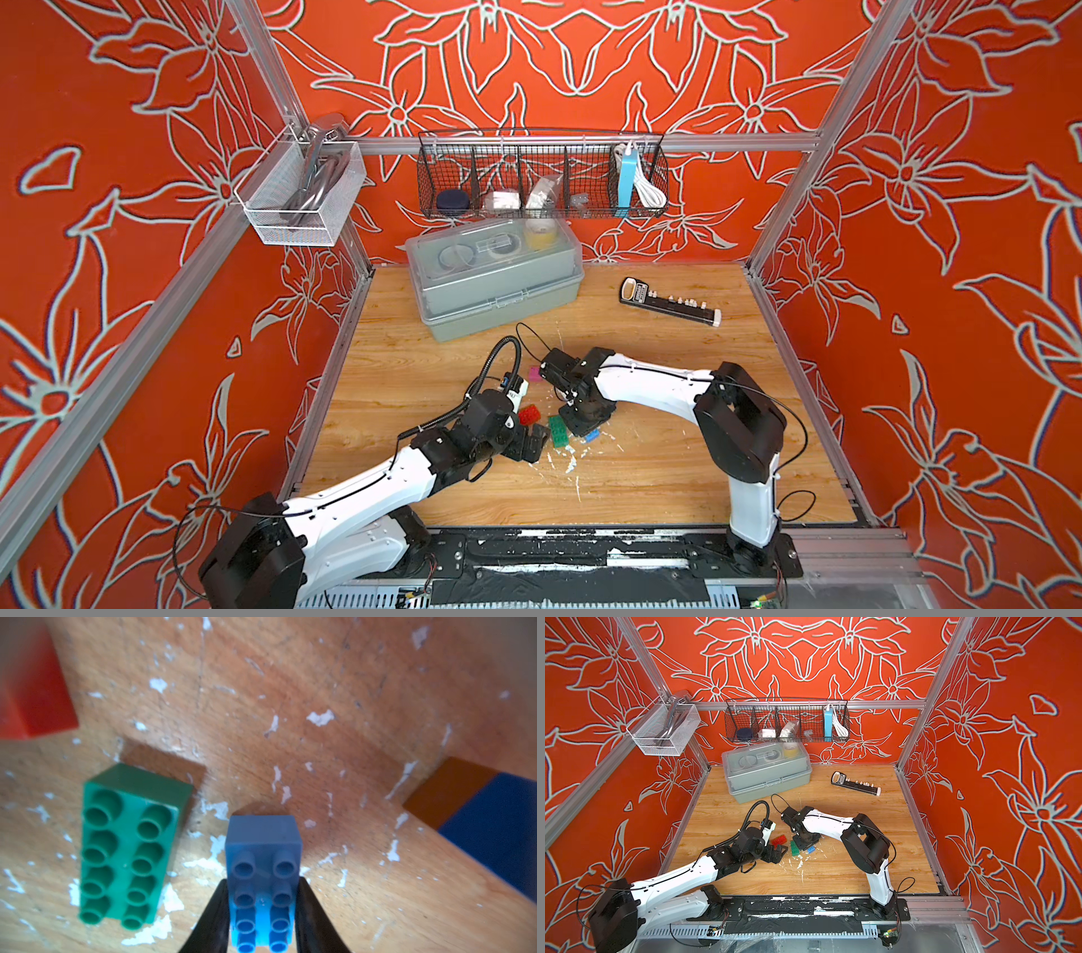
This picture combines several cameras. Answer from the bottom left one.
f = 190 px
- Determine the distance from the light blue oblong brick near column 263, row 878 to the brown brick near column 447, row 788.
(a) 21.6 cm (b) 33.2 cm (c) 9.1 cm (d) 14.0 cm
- c
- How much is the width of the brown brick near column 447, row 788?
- 1.9 cm
